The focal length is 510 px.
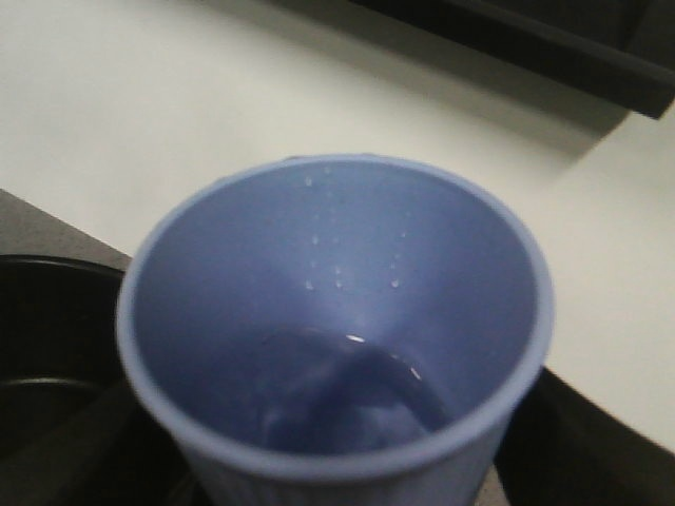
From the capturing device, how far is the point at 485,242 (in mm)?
130

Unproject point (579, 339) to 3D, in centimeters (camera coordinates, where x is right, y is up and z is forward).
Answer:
(19.5, -8.0, 42.7)

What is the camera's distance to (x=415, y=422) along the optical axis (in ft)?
0.51

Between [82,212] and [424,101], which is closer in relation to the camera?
[424,101]

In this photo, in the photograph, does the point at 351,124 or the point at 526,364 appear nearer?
the point at 526,364

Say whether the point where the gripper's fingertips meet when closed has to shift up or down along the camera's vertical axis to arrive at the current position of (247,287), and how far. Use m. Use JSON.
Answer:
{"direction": "up", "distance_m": 0.020}

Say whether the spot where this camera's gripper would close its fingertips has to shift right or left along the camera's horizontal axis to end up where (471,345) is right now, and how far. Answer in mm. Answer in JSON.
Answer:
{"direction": "right", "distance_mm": 33}

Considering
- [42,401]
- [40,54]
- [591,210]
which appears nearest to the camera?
[42,401]

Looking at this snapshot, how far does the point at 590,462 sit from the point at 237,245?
0.307 ft

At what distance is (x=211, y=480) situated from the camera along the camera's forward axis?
0.08 m

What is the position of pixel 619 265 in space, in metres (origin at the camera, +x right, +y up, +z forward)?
(0.211, -0.018, 0.395)

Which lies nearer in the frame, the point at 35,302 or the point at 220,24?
the point at 35,302

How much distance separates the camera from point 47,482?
0.07 m

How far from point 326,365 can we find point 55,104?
0.47 m

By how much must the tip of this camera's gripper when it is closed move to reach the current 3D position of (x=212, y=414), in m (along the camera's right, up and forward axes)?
(-0.033, -0.011, 0.012)

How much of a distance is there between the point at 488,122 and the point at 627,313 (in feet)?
0.61

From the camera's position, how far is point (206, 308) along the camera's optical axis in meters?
0.13

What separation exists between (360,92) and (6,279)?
0.27 meters

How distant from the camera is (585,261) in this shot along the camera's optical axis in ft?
1.32

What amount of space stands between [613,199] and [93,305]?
0.36 meters

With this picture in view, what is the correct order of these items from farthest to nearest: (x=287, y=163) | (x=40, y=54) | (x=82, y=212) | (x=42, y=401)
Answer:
1. (x=82, y=212)
2. (x=40, y=54)
3. (x=42, y=401)
4. (x=287, y=163)

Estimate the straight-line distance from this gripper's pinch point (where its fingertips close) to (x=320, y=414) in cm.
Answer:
4.9

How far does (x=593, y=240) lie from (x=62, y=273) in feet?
1.19

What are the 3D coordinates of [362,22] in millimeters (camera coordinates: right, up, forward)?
(16, 164, 389)

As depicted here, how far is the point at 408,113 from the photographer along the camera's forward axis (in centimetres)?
40.3

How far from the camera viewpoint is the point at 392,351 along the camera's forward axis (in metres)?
0.16

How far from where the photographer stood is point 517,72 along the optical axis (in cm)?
36.9
